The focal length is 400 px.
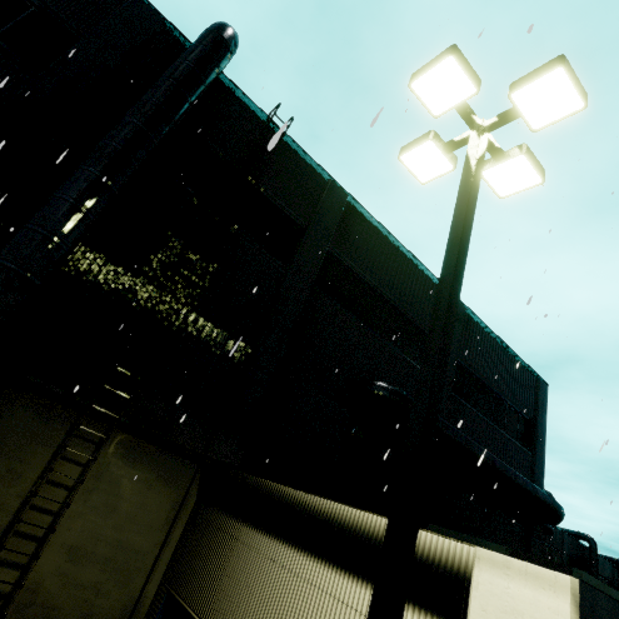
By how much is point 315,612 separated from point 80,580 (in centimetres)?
538

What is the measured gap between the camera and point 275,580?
6738 mm

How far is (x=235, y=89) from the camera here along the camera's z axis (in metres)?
12.3

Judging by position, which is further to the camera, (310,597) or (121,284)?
(121,284)

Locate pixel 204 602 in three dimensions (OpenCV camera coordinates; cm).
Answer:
(-190, 521, 772)

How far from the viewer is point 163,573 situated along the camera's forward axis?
361 inches

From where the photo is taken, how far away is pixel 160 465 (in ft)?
31.5

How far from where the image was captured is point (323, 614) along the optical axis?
582 cm

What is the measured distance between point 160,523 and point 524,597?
788cm

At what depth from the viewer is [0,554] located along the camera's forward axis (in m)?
7.69

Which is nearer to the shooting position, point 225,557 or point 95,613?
point 225,557

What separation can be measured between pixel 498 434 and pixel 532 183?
15.7 meters

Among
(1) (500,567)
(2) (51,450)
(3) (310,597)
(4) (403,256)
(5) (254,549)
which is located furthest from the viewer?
(4) (403,256)

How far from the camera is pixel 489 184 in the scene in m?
6.14

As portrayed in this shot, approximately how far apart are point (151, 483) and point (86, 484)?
1354mm

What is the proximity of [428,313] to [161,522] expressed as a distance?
12.2m

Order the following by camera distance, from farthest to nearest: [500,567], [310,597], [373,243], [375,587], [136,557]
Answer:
[373,243]
[136,557]
[310,597]
[500,567]
[375,587]

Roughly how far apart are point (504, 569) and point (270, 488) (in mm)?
4656

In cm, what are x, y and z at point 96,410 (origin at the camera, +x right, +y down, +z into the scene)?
(-464, 214, 891)

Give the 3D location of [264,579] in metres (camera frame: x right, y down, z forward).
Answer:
(-0.73, 4.33, 6.93)

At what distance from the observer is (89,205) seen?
7.93m

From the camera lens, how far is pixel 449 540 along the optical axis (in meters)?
5.07

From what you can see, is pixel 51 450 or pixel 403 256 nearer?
pixel 51 450
